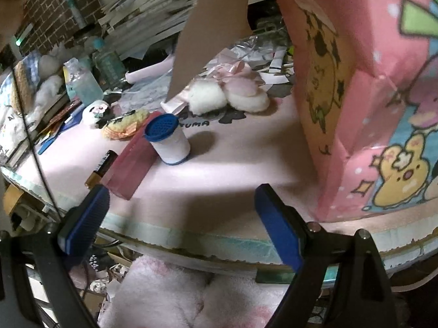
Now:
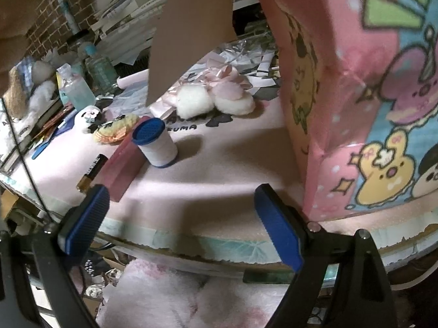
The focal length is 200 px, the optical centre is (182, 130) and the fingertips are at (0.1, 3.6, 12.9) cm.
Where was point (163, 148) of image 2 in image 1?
[176, 145]
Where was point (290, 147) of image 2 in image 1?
[306, 146]
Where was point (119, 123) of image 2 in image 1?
[129, 118]
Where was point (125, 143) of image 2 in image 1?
[136, 139]
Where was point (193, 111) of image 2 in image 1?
[206, 107]
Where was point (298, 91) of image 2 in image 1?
[316, 90]
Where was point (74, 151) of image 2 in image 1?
[82, 147]
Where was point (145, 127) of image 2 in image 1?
[158, 123]
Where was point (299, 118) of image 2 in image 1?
[317, 117]
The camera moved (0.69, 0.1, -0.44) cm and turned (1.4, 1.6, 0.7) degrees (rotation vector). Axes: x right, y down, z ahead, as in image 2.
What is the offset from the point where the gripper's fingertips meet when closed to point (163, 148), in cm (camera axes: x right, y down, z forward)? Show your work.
In image 1: (176, 145)
Lens distortion: small
Corrected for the turn = (176, 145) rotated by (-1.4, -1.6, -0.7) degrees = (171, 150)
Shift in x = 171 - 163 = 8 px, too small to triangulate
Depth ~ 16.4 cm
Right of the camera = (x - centre x) * depth / focal length = (163 - 182) * 16.4 / 200 = -1.6 cm
Down from the camera = (y - centre y) * depth / focal length = (148 - 130) * 16.4 / 200 = 1.5 cm
From the fingertips = (right, down, depth) - fingertips = (-1.6, 1.5, 16.4) - (0.1, 3.6, 12.9) = (-1.7, -2.1, 3.5) cm
Between the fingers? no
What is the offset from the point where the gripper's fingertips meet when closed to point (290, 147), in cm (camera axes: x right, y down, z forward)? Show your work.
In image 1: (306, 146)
Lens distortion: too large to triangulate
Depth ~ 13.9 cm
Right of the camera ~ 8.4 cm
Down from the camera ~ 1.3 cm
From the fingertips = (right, down, depth) - fingertips = (8.4, 1.3, 13.9) - (0.1, 3.6, 12.9) = (8.3, -2.3, 1.0) cm
Between the fingers? no
